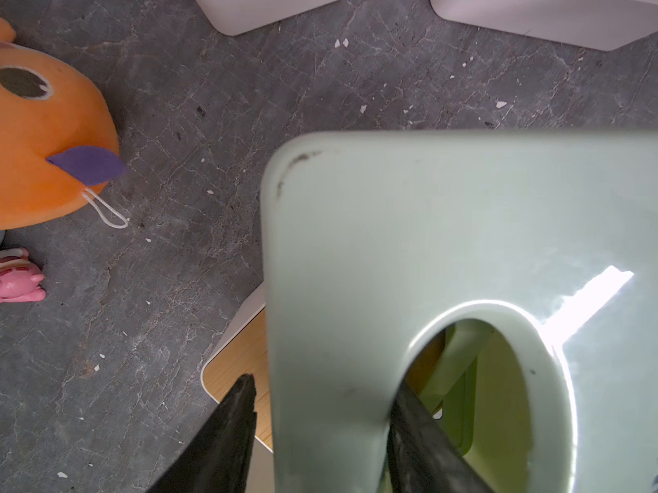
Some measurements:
sideways move to the pink toy (m; count right as positive): -0.256
the pink toy along-axis distance ahead of gripper (m): 0.125
